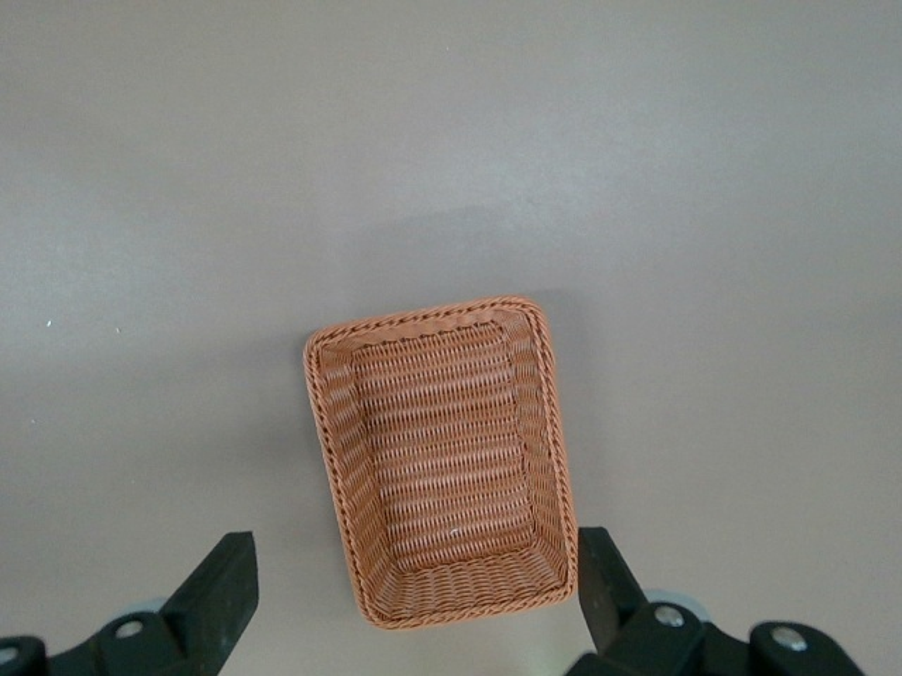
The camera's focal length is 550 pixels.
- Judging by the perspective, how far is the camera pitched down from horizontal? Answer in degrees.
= 81
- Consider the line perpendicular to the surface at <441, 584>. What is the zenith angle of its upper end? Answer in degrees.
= 61
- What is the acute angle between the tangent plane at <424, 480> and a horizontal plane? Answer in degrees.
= 1
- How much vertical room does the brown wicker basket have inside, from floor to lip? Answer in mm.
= 54
